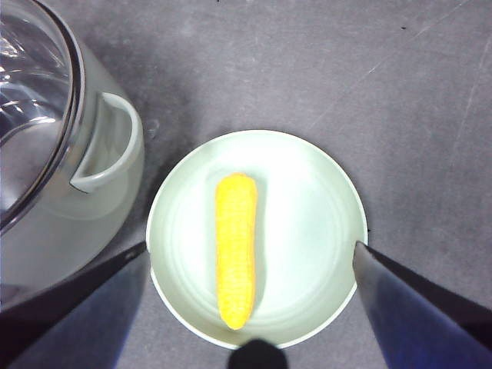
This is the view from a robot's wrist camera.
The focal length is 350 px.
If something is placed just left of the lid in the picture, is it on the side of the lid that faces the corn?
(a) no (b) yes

a

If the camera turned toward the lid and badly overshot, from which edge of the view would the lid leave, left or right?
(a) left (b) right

b

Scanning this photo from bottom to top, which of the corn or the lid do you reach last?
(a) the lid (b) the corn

a

